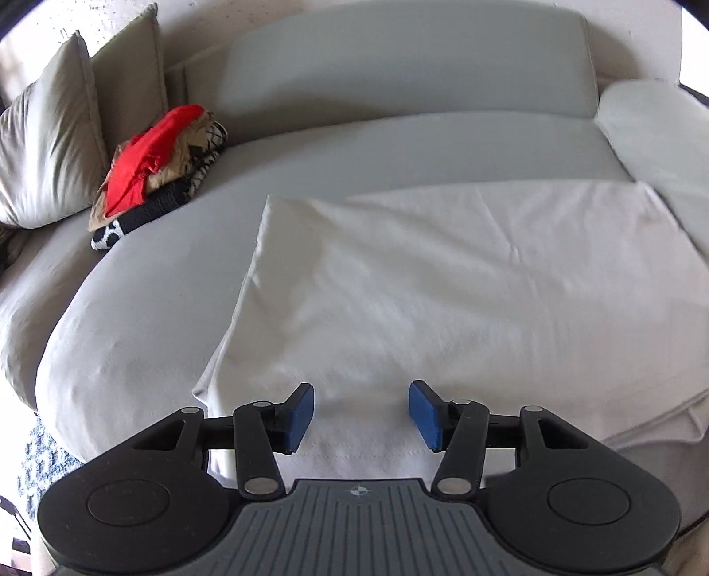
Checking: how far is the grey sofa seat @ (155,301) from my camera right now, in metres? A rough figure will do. 0.26 m.
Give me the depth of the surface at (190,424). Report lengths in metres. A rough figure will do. I'd estimate 0.08 m.
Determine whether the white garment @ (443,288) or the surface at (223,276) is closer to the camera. The white garment @ (443,288) is closer.
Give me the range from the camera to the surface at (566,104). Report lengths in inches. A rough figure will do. It's 16 in away.
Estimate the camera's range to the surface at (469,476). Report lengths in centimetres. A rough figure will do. About 6 cm.
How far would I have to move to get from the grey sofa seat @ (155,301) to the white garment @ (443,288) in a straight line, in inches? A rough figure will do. The distance is about 10 in.
